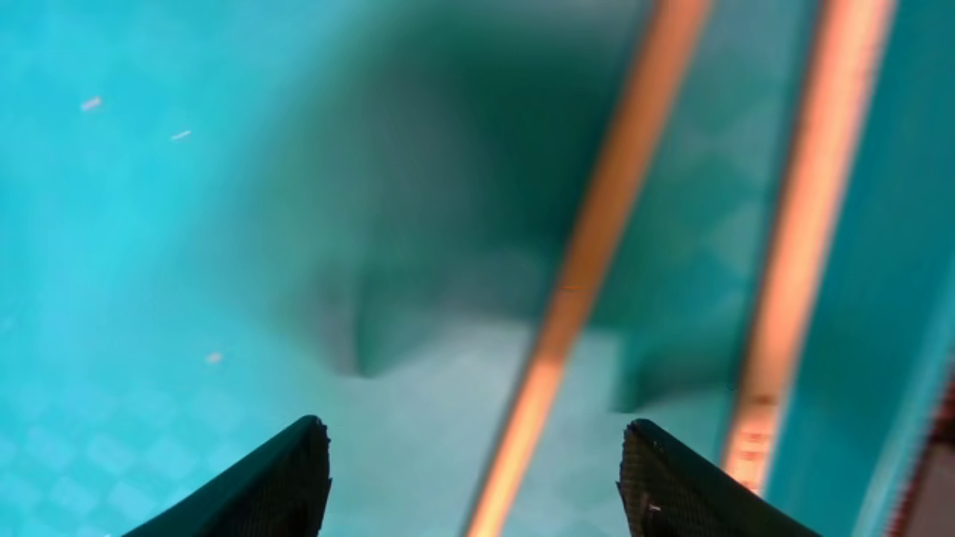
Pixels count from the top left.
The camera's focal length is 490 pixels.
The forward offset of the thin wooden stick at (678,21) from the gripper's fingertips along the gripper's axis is 16 mm.
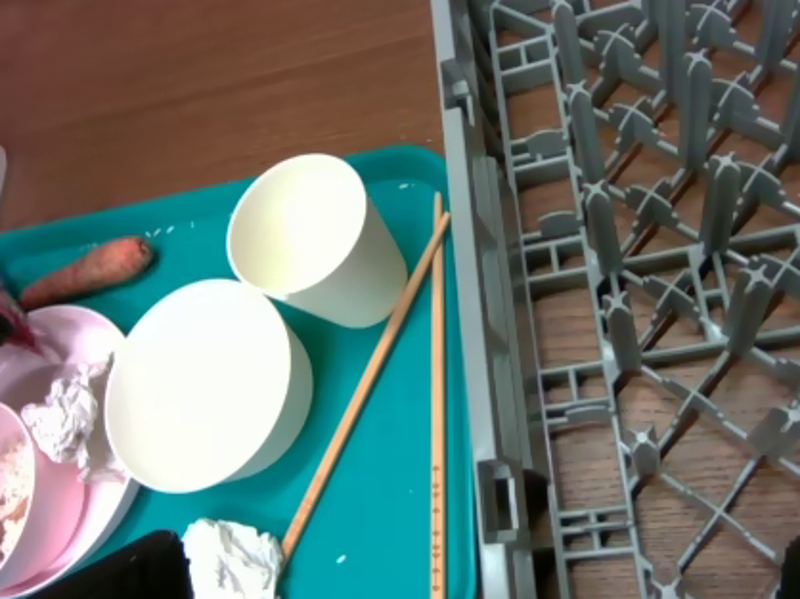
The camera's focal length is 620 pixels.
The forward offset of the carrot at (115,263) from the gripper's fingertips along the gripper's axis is 327 mm.
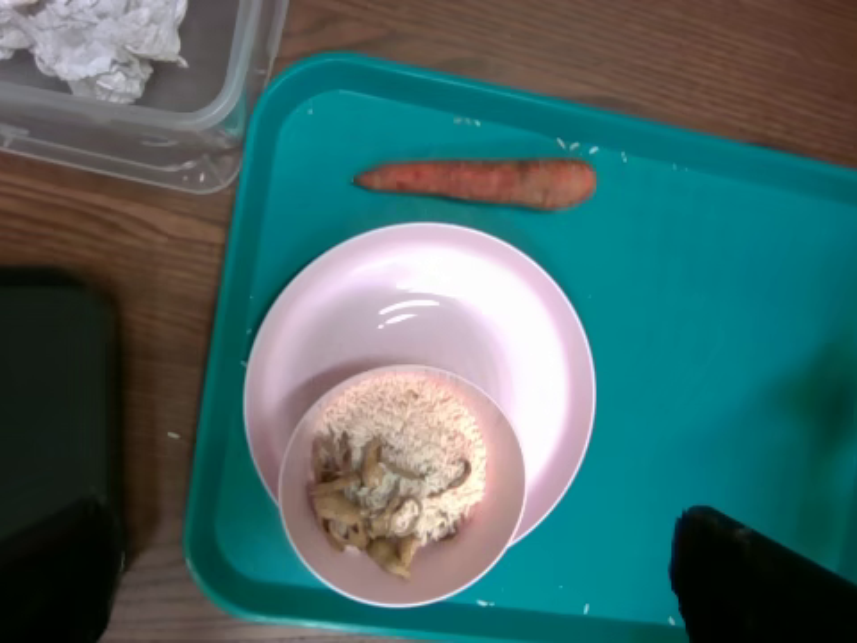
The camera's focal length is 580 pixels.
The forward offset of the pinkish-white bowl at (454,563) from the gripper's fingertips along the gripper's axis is 144 mm.
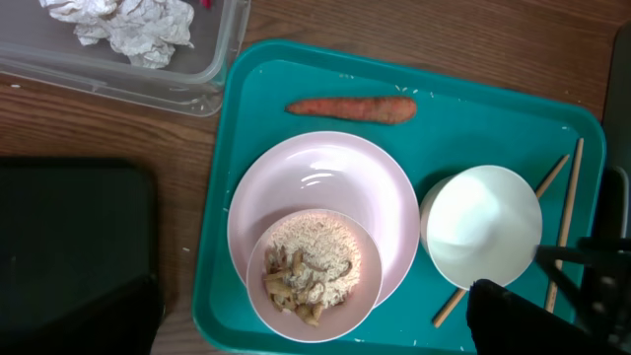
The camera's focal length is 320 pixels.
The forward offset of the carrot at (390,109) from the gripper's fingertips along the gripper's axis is 227 mm.
